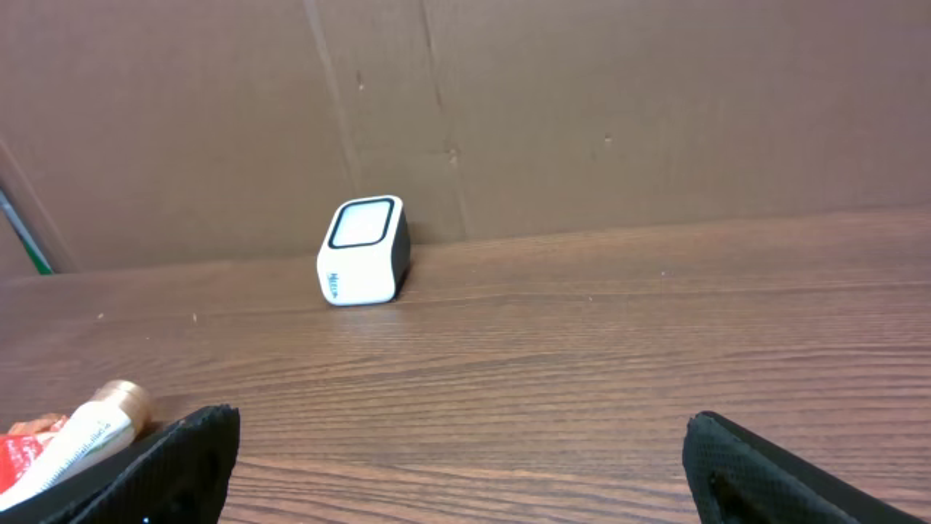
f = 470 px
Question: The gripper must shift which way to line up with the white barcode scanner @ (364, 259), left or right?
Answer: Left.

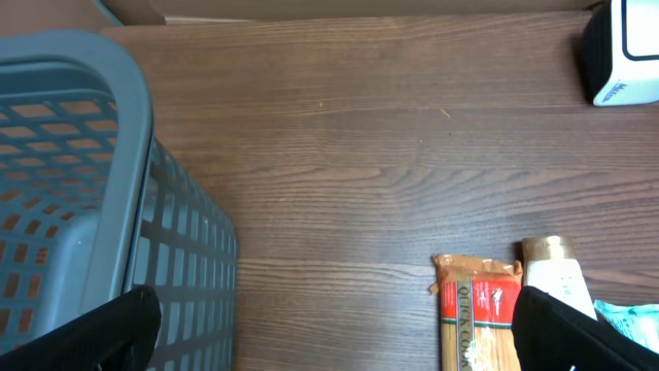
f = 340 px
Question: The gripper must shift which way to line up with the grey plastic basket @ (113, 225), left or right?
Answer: Left.

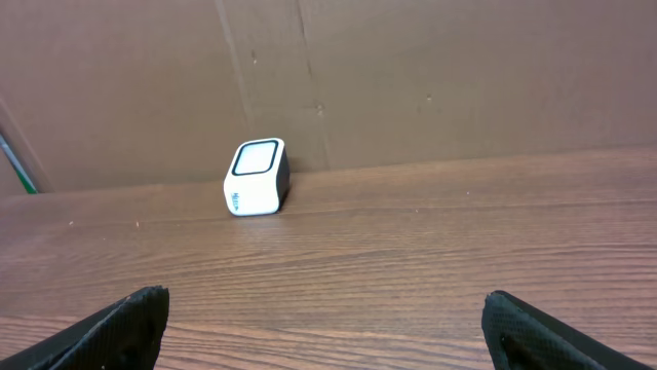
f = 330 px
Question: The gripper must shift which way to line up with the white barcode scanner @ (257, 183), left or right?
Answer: Left.

